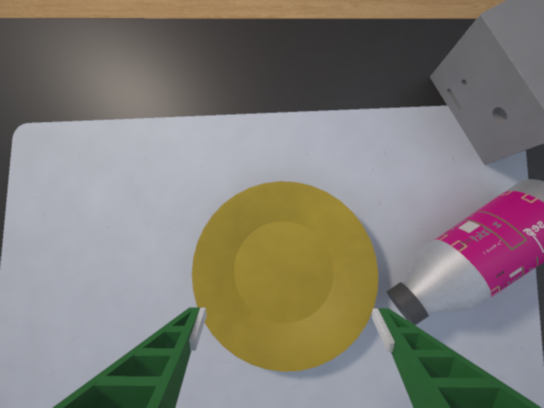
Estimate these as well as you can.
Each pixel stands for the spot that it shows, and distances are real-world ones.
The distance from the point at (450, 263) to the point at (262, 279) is 14.7 cm.
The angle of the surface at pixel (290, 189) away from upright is 71 degrees.
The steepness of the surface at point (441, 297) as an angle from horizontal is 28 degrees.
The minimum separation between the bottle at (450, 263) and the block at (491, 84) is 2.1 cm.
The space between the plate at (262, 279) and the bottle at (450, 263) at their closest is 0.6 cm.
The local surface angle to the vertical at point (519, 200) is 37 degrees.
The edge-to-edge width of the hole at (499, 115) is 1.3 cm.
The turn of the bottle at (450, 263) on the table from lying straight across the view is 35 degrees.
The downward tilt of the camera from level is 82 degrees.
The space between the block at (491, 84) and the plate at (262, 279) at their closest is 11.9 cm.
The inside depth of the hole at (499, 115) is 0.5 cm.
